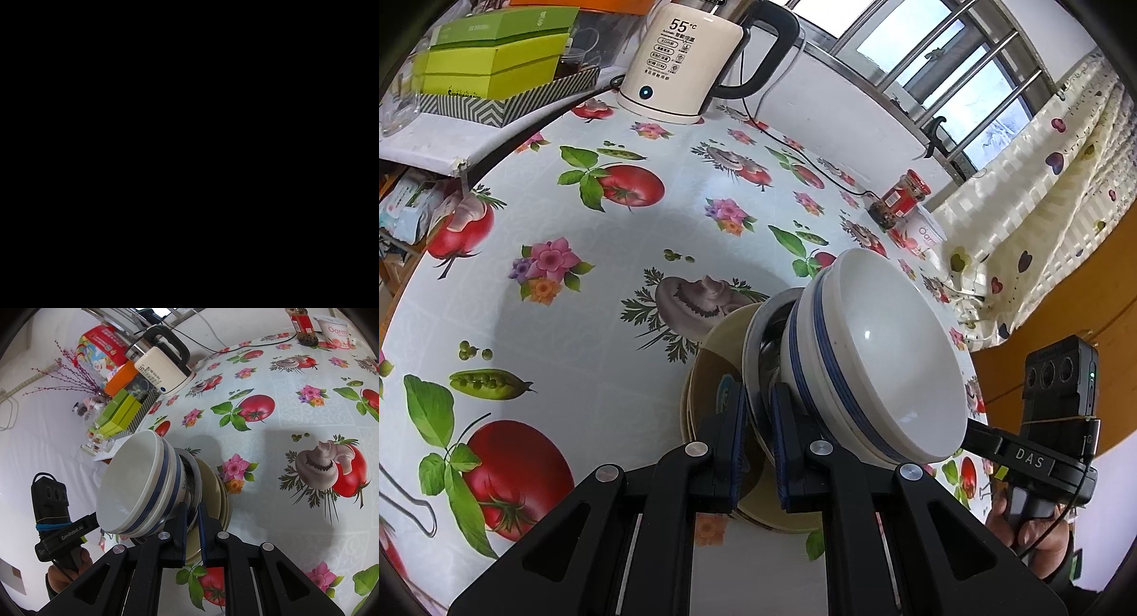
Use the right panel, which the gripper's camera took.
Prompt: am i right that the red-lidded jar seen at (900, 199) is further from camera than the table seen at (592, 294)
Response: yes

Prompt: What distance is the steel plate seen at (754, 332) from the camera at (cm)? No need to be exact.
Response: 14

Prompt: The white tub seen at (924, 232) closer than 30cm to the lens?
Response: no

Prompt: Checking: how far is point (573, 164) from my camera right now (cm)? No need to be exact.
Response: 21

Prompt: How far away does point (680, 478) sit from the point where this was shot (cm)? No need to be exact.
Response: 7

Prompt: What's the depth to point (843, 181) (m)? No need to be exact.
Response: 0.58

